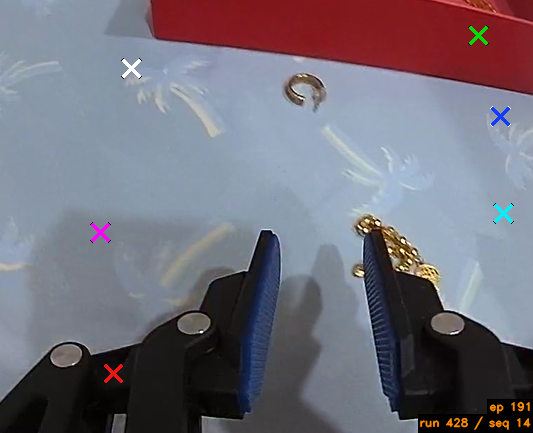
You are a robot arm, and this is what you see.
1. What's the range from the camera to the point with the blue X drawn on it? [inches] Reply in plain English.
About 7.9 in from the camera.
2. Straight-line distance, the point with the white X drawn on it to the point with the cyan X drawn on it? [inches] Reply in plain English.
I'd say 7.4 in.
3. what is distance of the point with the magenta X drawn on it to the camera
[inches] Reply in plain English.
Around 6.1 in.
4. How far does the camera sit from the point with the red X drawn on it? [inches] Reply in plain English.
3.1 in, roughly.
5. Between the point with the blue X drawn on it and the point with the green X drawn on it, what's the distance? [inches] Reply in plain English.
Straight line: 1.9 in.
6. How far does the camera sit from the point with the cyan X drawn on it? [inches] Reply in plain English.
Roughly 6.8 in from the viewpoint.
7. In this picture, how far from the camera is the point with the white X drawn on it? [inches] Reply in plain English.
It's roughly 7.6 in from the lens.
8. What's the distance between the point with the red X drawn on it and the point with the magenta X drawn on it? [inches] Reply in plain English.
Just about 3.4 in.
